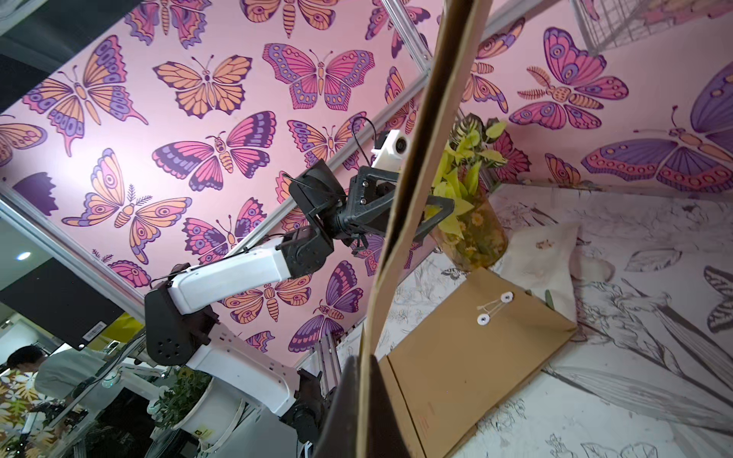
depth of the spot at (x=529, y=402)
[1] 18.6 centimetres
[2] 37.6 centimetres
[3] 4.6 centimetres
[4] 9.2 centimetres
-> [2]
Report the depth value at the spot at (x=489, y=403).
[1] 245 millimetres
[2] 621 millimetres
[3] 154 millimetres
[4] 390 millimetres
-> [4]
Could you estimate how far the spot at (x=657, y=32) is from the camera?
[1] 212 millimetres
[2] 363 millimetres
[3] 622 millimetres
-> [2]
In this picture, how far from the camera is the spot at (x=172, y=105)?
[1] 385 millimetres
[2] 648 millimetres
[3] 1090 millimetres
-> [2]
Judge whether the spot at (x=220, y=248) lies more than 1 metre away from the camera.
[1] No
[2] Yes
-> [1]
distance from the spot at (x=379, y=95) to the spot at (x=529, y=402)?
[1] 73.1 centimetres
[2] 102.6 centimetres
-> [1]
